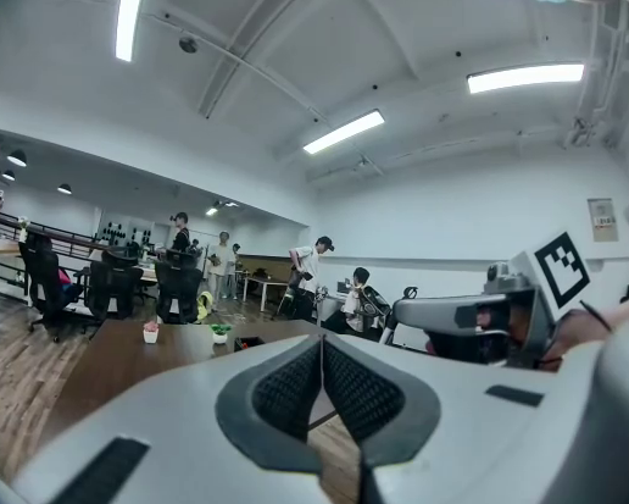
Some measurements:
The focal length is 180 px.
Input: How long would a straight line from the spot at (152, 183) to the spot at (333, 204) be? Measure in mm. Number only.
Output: 5202
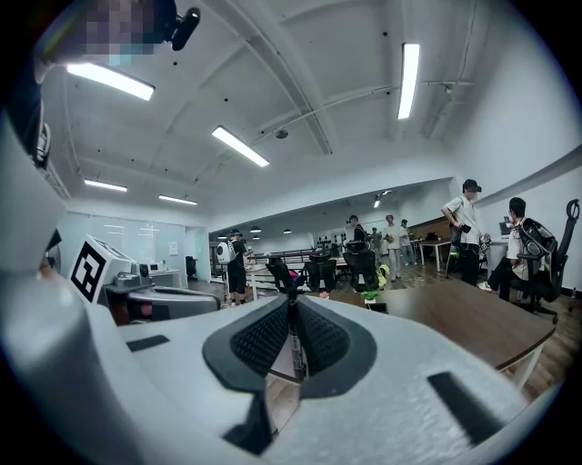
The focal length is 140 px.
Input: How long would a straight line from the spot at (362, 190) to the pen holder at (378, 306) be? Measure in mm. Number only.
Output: 2891
